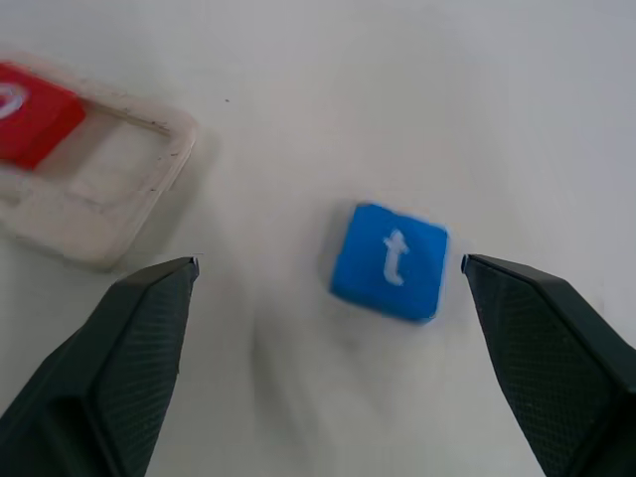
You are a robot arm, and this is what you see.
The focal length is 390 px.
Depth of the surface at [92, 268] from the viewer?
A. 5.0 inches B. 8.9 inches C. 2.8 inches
A. 5.0 inches
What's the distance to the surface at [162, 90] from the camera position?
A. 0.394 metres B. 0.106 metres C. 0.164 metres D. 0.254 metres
C. 0.164 metres
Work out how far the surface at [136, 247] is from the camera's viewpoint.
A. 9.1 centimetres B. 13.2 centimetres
B. 13.2 centimetres
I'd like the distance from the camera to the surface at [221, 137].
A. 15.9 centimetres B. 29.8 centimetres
A. 15.9 centimetres
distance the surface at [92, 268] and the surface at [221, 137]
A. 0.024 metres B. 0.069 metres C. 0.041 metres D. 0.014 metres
B. 0.069 metres
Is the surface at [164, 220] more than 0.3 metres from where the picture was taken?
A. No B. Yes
A. No
